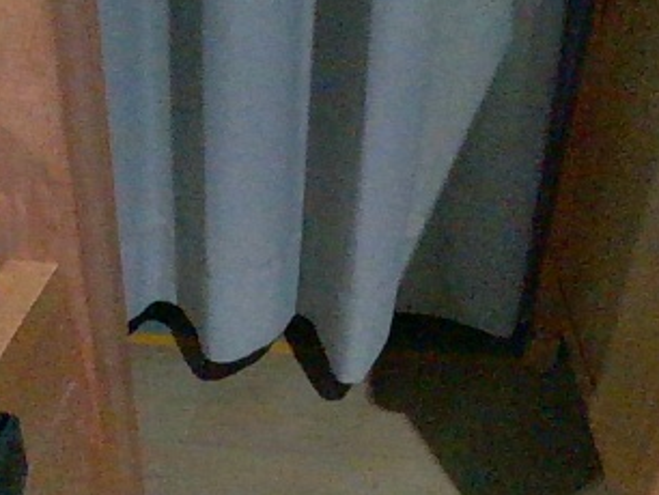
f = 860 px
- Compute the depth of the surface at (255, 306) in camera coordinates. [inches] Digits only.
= 34.6
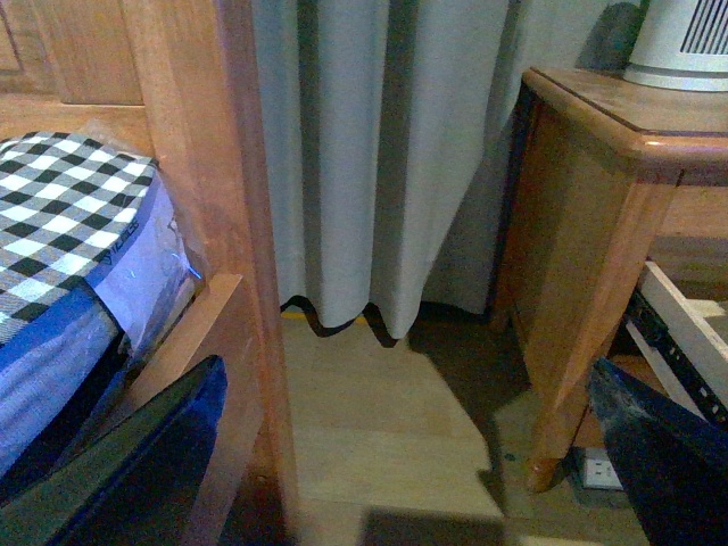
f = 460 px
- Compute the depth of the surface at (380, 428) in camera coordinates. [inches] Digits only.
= 29.2
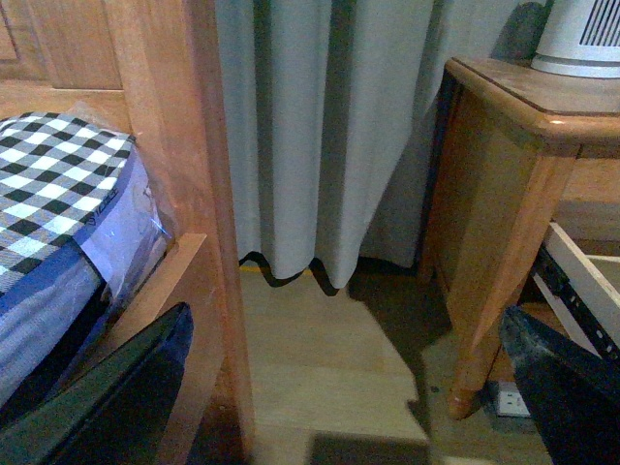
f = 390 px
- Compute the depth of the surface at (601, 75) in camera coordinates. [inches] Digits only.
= 21.9
